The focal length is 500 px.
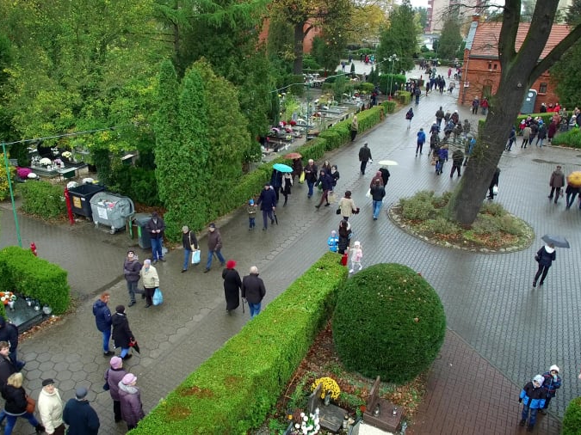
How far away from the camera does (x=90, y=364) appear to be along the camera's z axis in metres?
9.84

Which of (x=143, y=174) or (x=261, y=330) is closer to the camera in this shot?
(x=261, y=330)

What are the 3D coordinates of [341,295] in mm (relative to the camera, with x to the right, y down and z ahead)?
(950, 1460, 9297)

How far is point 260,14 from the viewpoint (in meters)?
19.6

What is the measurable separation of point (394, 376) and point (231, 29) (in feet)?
48.9

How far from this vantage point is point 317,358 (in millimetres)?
9731

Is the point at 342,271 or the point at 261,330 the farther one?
the point at 342,271

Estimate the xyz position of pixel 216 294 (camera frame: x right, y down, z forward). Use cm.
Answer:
(-187, 194, 1247)

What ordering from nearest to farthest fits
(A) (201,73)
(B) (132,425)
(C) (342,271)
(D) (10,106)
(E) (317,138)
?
1. (B) (132,425)
2. (C) (342,271)
3. (A) (201,73)
4. (D) (10,106)
5. (E) (317,138)

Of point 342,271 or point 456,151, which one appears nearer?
point 342,271

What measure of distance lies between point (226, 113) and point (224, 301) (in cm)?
619

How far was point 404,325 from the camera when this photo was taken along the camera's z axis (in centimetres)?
840

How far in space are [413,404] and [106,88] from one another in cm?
1430

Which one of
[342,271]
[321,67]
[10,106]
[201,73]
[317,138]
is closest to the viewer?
[342,271]

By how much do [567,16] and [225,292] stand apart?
1698 cm

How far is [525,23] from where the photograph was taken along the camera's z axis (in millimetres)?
37424

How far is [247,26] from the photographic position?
19.4 meters

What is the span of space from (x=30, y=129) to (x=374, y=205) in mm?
12352

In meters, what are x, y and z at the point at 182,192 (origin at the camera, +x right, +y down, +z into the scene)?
(-3.14, -0.73, 14.30)

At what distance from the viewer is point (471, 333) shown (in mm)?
11079

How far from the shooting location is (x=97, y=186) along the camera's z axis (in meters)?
17.2

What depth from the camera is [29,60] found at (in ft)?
60.5

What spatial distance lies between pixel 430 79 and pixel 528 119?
17.2 m
